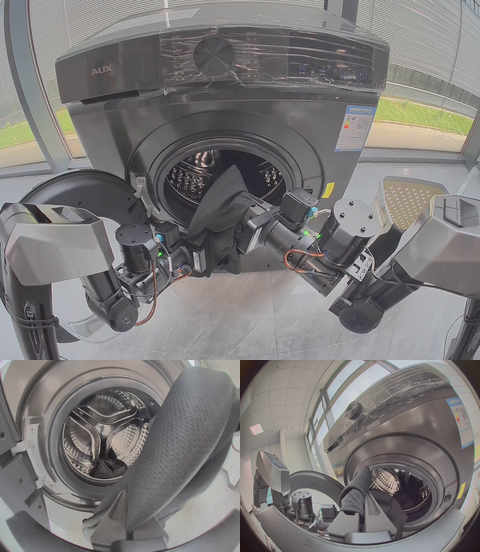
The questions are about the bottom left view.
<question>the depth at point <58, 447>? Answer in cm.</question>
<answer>12</answer>
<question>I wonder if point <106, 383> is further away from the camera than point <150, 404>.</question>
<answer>no</answer>
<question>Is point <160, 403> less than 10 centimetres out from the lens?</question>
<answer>no</answer>
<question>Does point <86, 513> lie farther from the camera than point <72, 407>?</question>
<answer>yes</answer>
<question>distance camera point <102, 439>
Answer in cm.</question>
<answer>41</answer>
